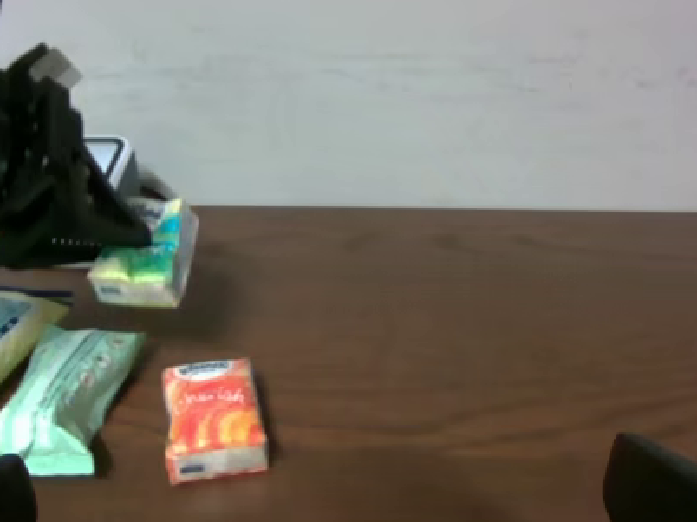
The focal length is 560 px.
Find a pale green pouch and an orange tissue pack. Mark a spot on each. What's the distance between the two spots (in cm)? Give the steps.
Pale green pouch: pixel (45, 424), depth ≈ 29.1 cm
Orange tissue pack: pixel (215, 448), depth ≈ 28.7 cm
Offset across the image ≈ 9.0 cm
Depth offset = 29.1 − 28.7 = 0.4 cm
Distance = √(offset across the image² + depth offset²) = √(9.0² + 0.4²) = 9.0 cm
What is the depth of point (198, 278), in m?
0.49
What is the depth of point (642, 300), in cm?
44.3
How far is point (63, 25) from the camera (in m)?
0.54
